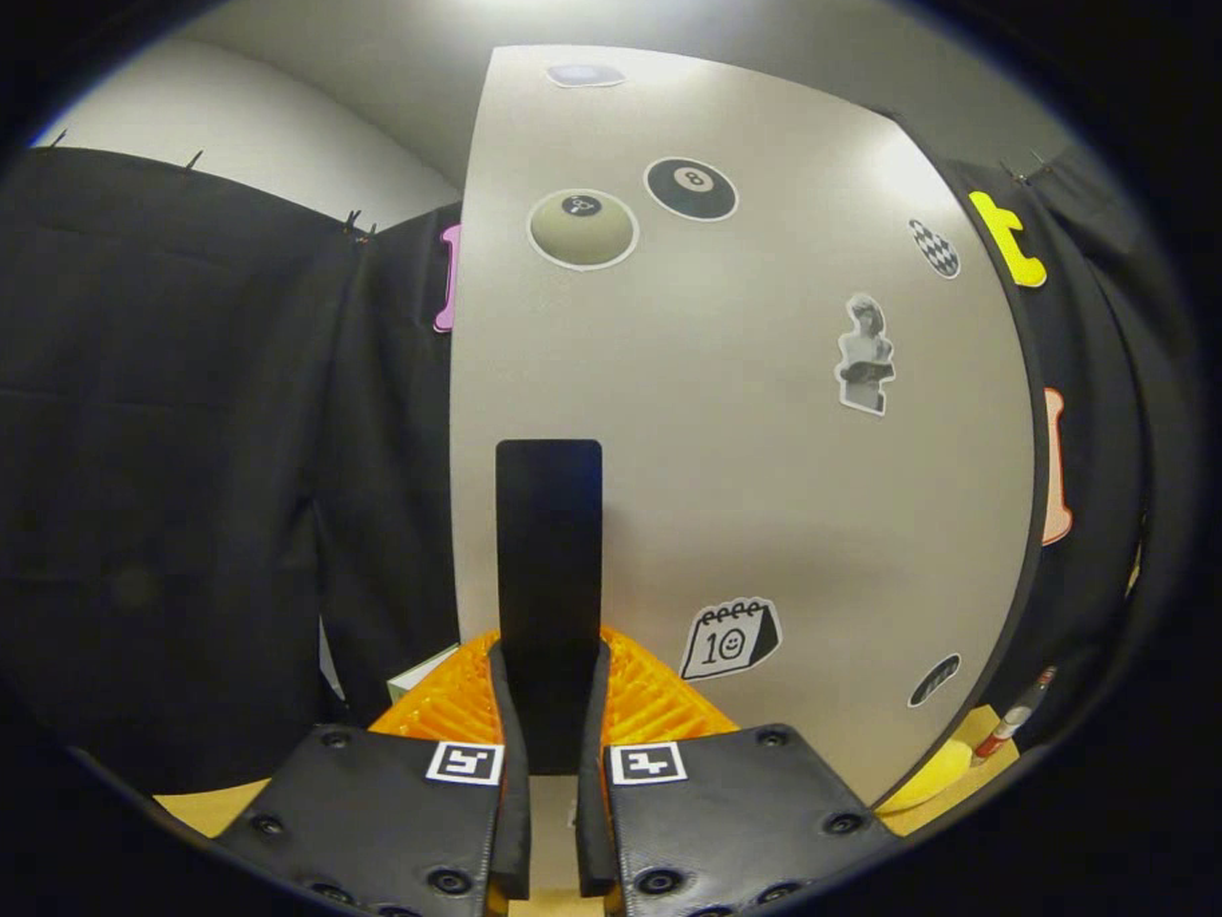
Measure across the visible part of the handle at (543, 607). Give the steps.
Actual span ≈ 3.3 cm
Edge pixels: (499, 607), (600, 607)
Apparent span = 600 - 499 = 101 px
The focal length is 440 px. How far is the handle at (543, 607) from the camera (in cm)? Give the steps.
Depth = focal length · actual span / apparent span = 440 · 3.3 / 101 = 14.4 cm
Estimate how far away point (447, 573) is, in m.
0.830
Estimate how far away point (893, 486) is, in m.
0.176
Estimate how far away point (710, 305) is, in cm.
17.9
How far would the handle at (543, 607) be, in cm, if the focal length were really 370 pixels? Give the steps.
Depth = focal length · actual span / apparent span = 370 · 3.3 / 101 = 12.1 cm
